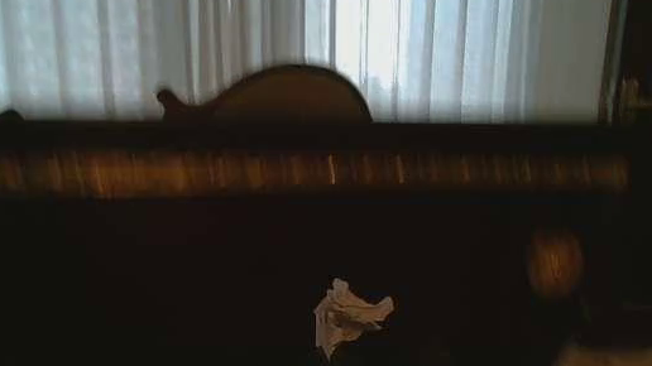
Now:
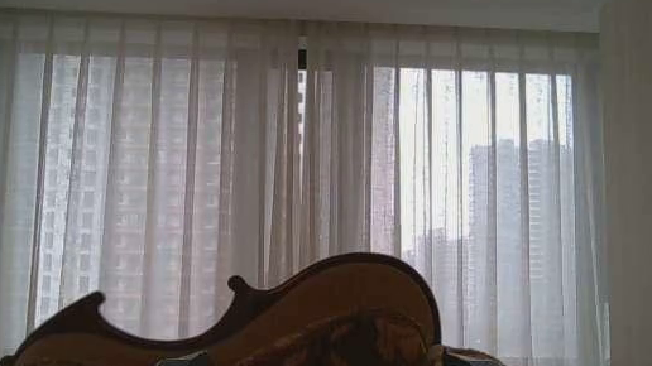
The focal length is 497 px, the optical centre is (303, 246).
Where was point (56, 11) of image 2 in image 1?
out of view
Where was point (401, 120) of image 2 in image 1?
out of view
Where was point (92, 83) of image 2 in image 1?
out of view
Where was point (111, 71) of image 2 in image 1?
out of view
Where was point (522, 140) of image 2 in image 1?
out of view
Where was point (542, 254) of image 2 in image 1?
[476, 74]
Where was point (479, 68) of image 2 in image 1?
out of view
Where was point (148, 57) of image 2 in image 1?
out of view
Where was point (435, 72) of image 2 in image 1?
out of view
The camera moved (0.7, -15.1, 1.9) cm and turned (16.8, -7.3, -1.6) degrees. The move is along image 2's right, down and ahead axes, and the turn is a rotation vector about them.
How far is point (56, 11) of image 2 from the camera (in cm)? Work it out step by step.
Match in image 1: out of view, so can't triangulate
Estimated depth ≈ 257.8 cm
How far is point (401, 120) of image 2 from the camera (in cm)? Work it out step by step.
Match in image 1: out of view, so can't triangulate
Estimated depth ≈ 266.2 cm
